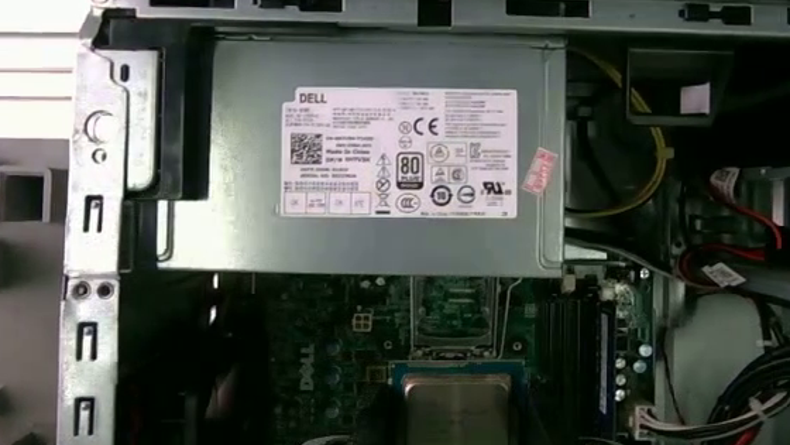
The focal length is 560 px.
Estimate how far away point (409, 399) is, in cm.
15.0
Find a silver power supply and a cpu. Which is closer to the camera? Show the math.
Silver power supply: at (383, 173), depth ≈ 18.4 cm
Cpu: at (457, 428), depth ≈ 15.0 cm
Comparison: 15.0 < 18.4
Closer to the camera: cpu
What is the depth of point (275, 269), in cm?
18.3
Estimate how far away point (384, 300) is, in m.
0.322
